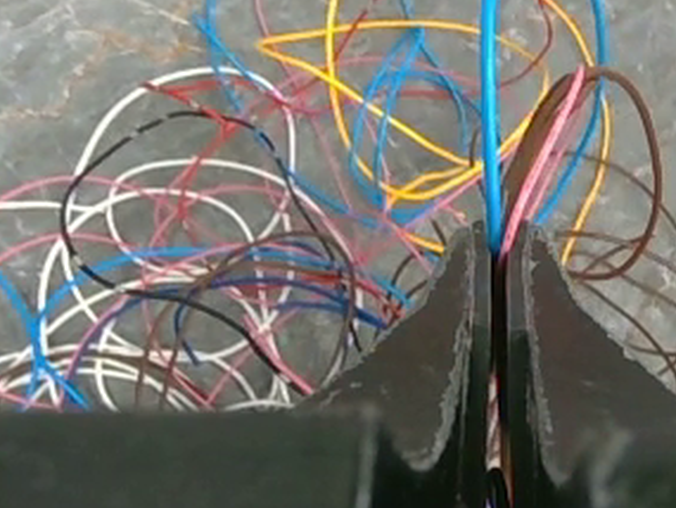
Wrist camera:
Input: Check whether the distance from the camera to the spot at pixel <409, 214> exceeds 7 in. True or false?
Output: true
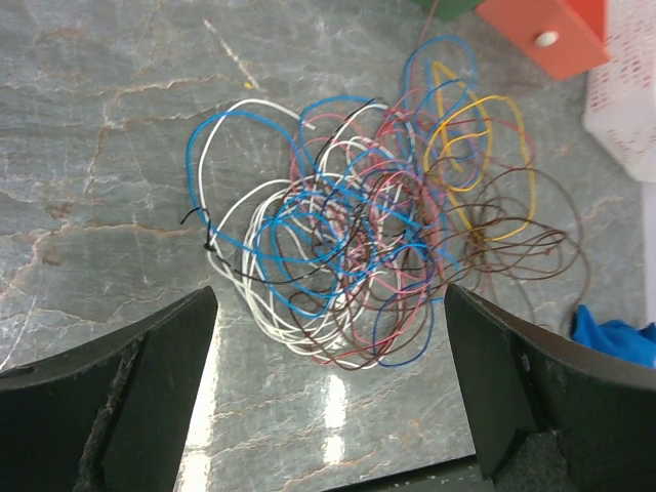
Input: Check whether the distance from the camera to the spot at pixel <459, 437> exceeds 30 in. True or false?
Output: false
